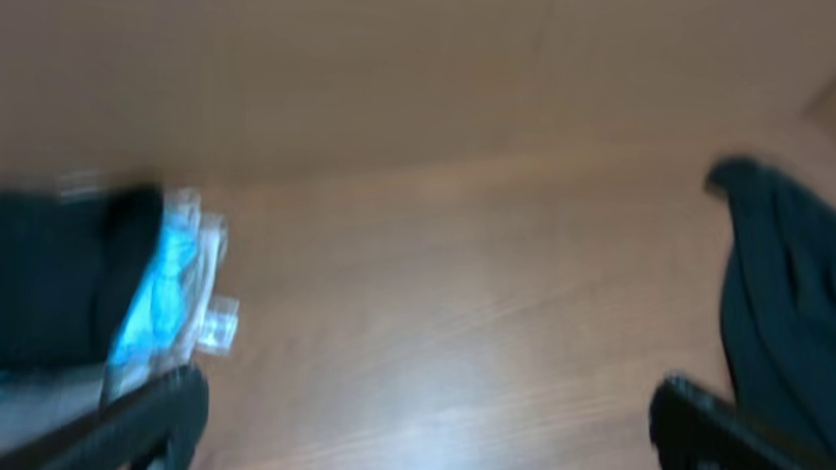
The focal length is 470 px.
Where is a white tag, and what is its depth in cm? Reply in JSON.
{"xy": [220, 318], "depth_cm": 53.5}
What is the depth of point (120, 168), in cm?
58.6
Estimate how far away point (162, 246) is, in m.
0.466
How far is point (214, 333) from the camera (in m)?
0.524
